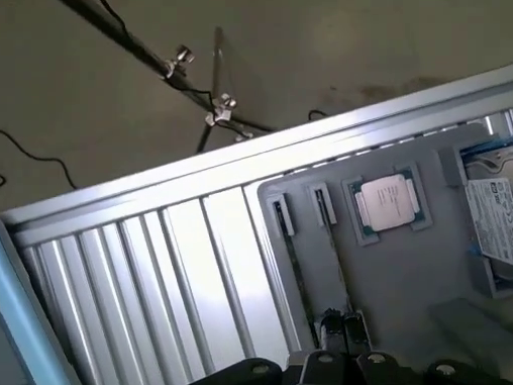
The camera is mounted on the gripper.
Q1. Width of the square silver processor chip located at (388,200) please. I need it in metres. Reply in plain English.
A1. The square silver processor chip located at (388,200) has a width of 0.050 meters.

